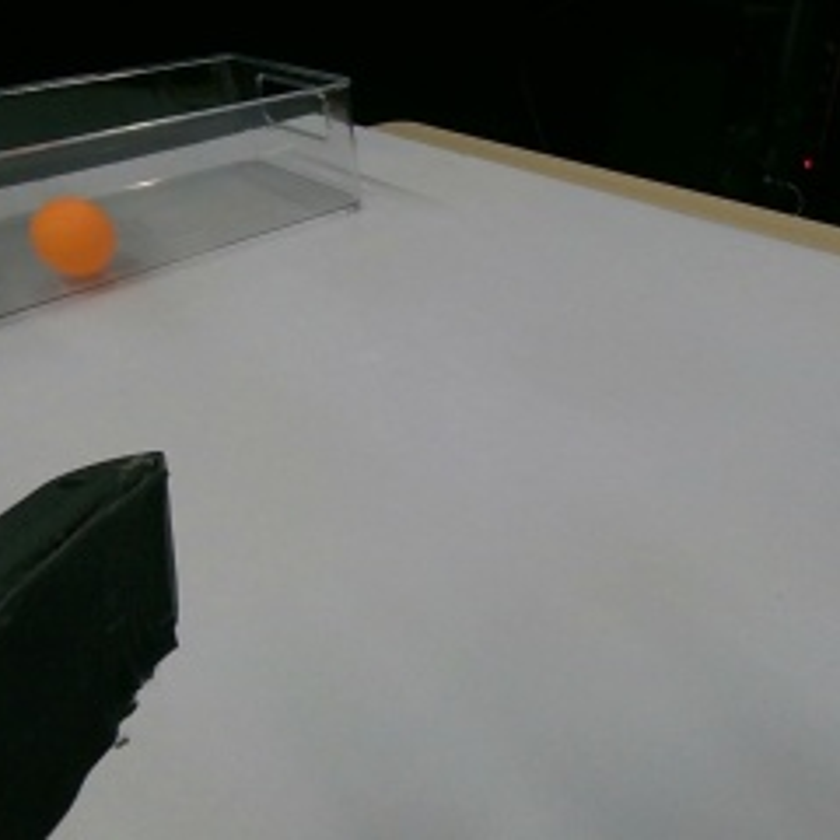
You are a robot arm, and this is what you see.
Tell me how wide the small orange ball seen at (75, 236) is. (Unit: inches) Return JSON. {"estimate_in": 1.6}
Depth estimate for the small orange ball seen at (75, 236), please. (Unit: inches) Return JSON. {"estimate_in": 15.1}
